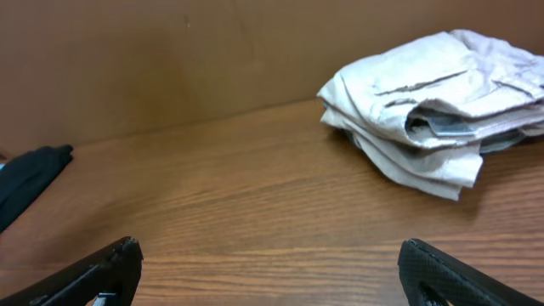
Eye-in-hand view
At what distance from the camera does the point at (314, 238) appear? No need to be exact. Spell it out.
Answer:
Thirty-two centimetres
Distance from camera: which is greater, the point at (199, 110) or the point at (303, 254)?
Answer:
The point at (199, 110)
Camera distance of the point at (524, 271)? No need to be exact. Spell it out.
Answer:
Twenty-four centimetres
